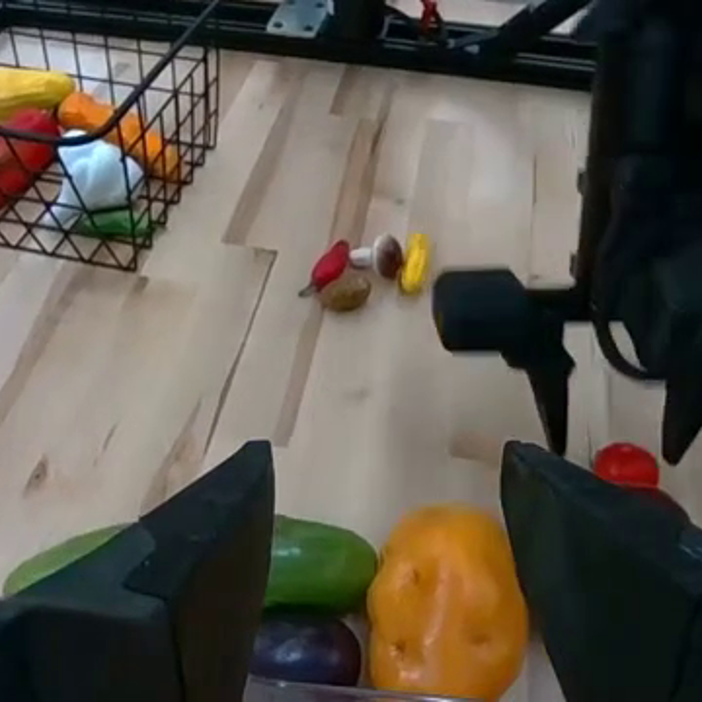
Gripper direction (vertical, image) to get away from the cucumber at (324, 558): up.
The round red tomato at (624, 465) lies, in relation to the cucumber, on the right side of it in the image.
